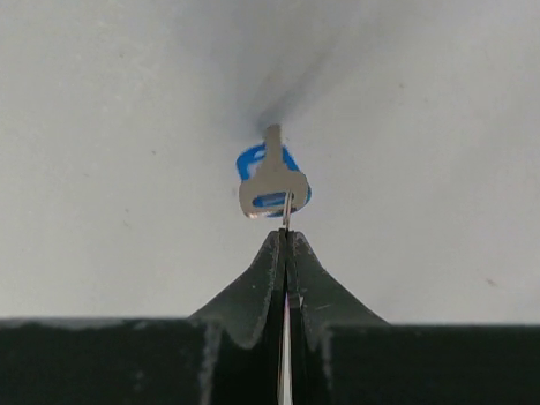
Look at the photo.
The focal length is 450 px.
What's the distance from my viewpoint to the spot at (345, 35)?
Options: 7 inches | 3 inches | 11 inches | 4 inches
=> 7 inches
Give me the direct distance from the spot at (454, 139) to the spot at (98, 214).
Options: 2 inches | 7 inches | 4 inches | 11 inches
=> 7 inches
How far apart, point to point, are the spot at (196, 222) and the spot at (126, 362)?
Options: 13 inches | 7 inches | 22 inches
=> 7 inches
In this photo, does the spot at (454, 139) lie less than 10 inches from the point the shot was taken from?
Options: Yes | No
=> Yes
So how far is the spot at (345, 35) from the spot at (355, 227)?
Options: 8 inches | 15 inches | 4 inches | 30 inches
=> 4 inches
